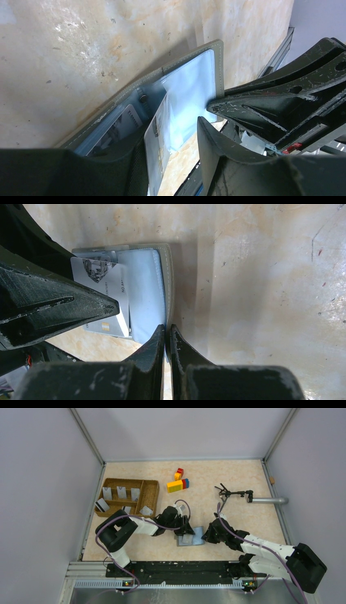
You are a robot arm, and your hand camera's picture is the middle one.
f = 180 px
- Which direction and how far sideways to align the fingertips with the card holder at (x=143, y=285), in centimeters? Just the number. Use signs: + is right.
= -2.2
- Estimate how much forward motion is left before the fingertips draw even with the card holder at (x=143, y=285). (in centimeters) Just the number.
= 3.1
